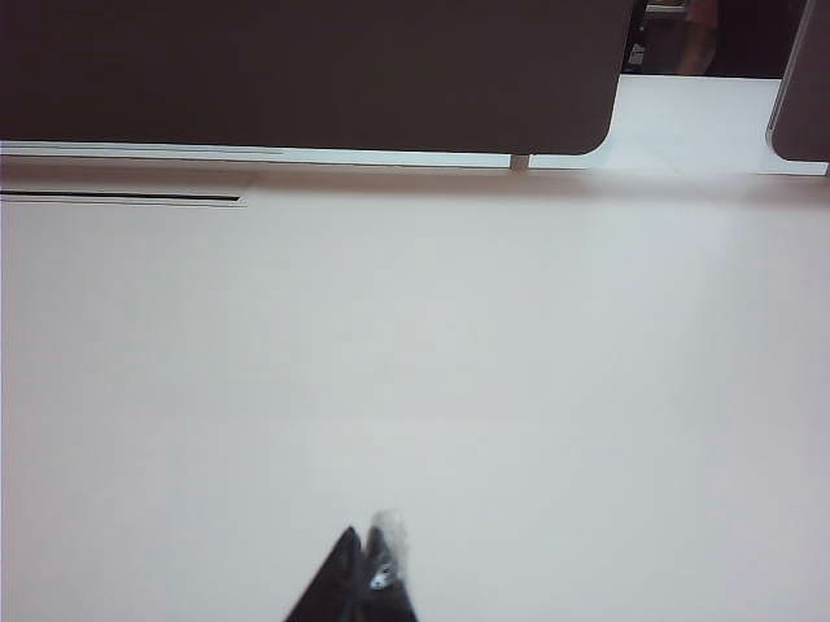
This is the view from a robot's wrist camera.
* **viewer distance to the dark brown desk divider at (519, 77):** 67.0 cm.
